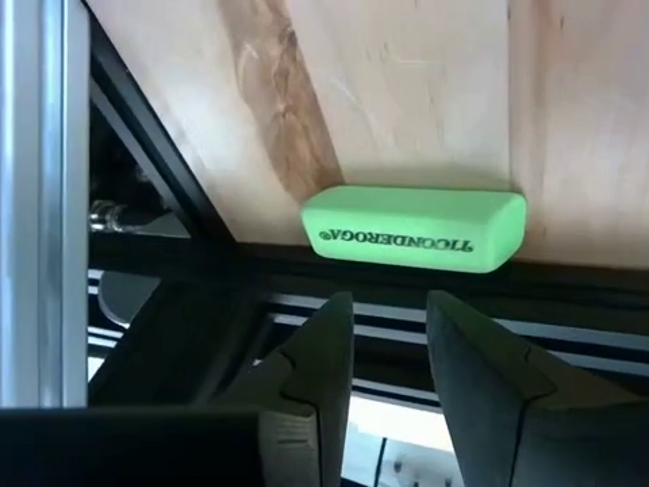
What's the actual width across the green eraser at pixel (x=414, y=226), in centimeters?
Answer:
2.2 centimeters
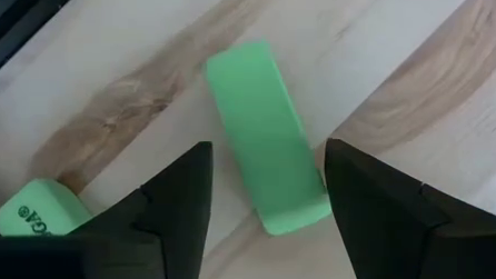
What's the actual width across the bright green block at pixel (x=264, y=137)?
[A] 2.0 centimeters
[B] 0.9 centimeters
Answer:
[A]
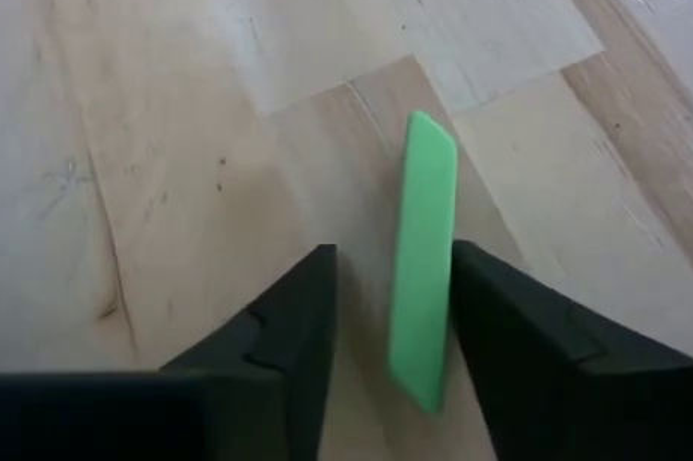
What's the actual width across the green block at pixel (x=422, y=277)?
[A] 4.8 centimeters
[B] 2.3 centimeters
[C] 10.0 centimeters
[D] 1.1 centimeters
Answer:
[D]
